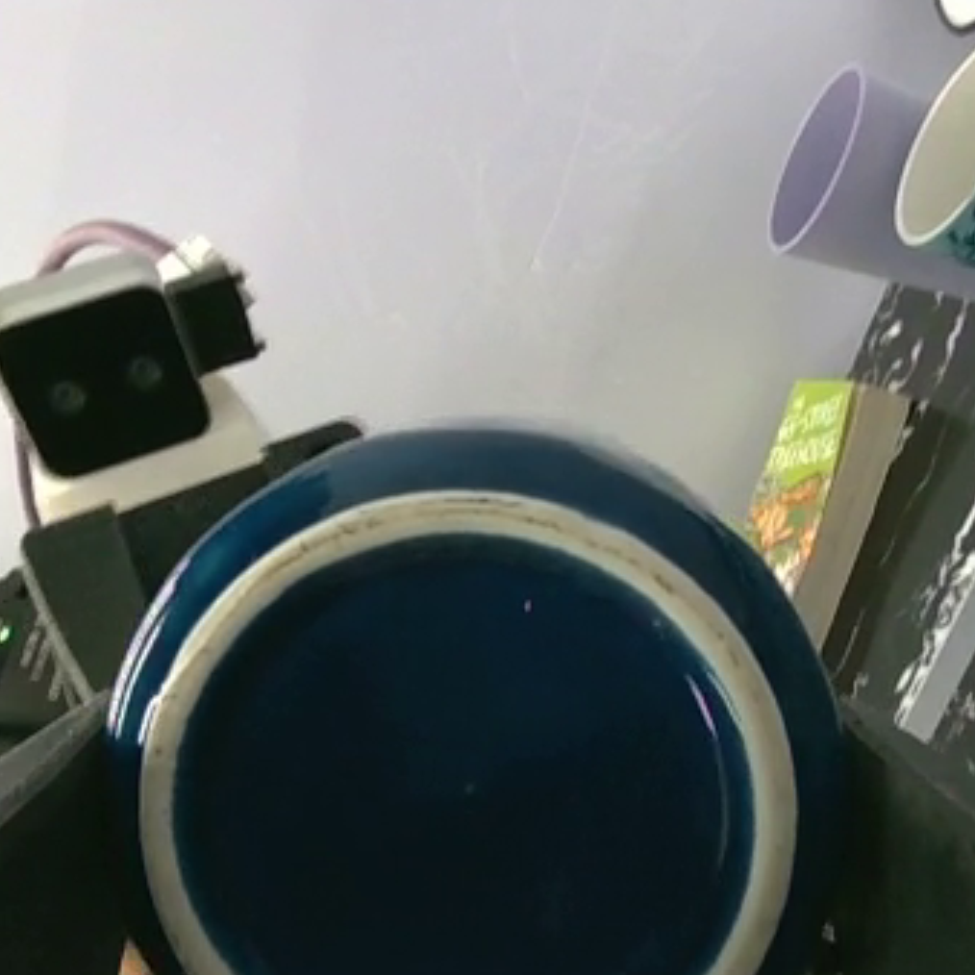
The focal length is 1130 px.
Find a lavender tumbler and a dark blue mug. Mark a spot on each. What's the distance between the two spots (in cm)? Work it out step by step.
Lavender tumbler: at (837, 194), depth ~ 48.1 cm
Dark blue mug: at (477, 728), depth ~ 11.8 cm
Offset across the image ~ 23.0 cm
Depth offset = 48.1 - 11.8 = 36.3 cm
Straight-line distance = sqrt(offset across the image**2 + depth offset**2) = sqrt(23.0**2 + 36.3**2) = 43.0 cm
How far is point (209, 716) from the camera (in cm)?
11.6
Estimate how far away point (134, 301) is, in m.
0.25
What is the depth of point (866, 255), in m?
0.51
